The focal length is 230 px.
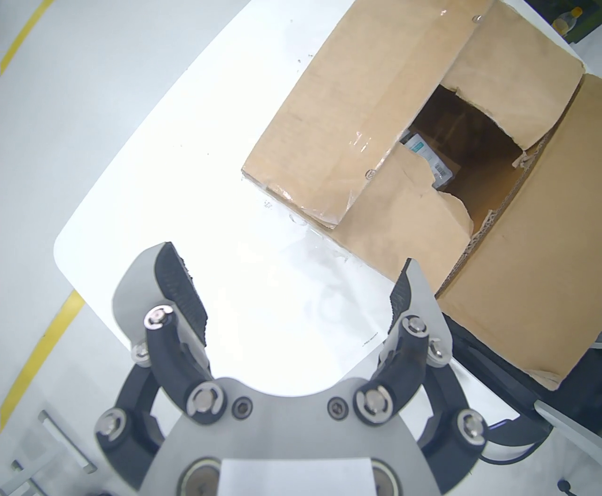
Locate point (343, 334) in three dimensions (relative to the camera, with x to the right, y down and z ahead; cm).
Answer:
(9.0, 14.9, 39.4)

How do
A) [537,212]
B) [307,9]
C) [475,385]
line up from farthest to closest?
[475,385], [307,9], [537,212]

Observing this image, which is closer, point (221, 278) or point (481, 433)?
point (481, 433)

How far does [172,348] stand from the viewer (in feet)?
0.24

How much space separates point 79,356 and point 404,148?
5.706ft

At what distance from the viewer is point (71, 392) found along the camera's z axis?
1.17m

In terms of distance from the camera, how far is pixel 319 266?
39.2 cm

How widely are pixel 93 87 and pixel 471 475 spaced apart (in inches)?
106.64

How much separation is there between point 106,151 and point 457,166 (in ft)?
4.83

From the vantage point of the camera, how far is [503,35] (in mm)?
193

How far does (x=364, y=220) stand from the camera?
22.8 cm

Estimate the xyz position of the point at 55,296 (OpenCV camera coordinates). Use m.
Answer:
(-1.314, 0.258, 1.151)

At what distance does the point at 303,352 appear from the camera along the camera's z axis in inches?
15.87

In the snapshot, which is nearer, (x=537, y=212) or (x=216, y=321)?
(x=537, y=212)

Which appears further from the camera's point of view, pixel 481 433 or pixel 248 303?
pixel 248 303

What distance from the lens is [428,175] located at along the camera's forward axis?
0.739ft

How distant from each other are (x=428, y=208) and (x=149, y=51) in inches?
60.07

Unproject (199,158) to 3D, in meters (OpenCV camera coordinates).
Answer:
(-0.170, -0.168, 0.402)

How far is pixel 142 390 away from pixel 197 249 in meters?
0.36

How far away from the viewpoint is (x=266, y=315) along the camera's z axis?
0.41 m

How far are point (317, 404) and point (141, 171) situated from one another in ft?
1.64

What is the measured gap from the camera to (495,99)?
0.20 metres

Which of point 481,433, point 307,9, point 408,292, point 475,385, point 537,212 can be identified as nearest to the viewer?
point 481,433
